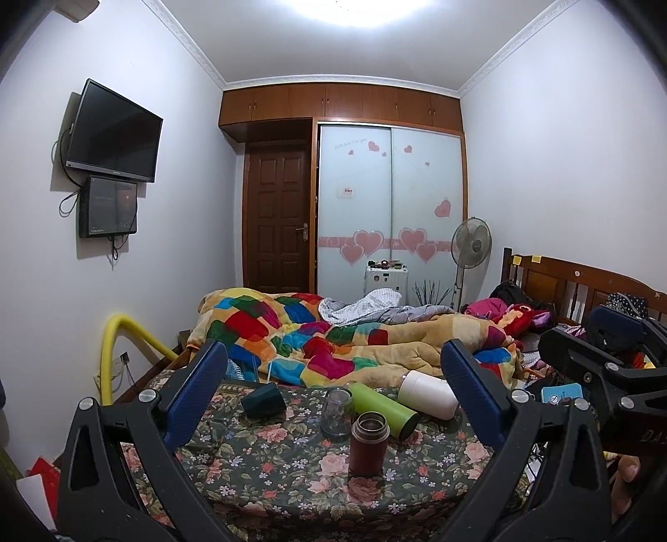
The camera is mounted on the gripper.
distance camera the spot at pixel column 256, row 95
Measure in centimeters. approximately 216.0 cm
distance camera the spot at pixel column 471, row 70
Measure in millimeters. approximately 1626 mm
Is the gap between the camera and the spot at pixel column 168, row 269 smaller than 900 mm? no
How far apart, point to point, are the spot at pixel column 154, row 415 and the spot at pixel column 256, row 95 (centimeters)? approximately 291.1 cm
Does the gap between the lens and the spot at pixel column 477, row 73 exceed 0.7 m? yes
